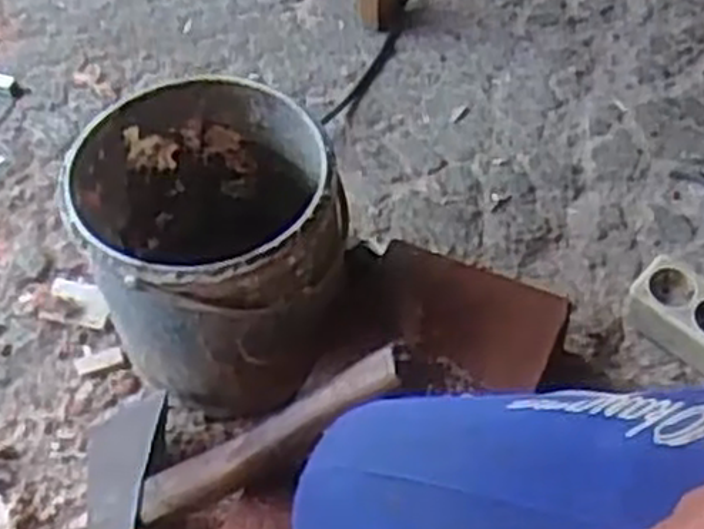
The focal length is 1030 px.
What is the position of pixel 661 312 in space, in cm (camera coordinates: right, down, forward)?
(24.8, 3.9, 80.0)

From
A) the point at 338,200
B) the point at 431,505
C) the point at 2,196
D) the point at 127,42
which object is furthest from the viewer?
the point at 127,42

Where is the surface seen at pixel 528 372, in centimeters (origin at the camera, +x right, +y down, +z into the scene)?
(12.9, 7.9, 74.2)

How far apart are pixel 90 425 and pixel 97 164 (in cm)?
19.9

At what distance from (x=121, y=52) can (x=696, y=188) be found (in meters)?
0.575

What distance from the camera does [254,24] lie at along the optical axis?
1081mm

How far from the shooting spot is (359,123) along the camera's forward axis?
99.0 centimetres

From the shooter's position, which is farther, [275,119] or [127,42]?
[127,42]

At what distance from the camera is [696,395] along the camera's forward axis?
53.3cm

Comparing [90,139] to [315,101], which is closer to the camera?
[90,139]

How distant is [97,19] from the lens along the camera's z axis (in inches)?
42.41

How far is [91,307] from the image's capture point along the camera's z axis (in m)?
0.870

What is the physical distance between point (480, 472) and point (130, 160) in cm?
39.7

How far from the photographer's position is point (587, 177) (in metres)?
0.934

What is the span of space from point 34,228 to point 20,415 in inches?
7.27

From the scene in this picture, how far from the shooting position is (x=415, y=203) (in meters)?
0.923

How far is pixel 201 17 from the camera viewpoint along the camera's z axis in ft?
3.531

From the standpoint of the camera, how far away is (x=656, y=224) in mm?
902

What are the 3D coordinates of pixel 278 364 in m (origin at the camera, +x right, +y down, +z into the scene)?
(-0.051, 0.072, 0.762)

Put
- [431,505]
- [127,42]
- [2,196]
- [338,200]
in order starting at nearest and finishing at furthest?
1. [431,505]
2. [338,200]
3. [2,196]
4. [127,42]

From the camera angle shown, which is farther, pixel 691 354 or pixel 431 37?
pixel 431 37

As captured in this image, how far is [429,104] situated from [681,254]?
0.285 metres

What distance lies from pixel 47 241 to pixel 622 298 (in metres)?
0.491
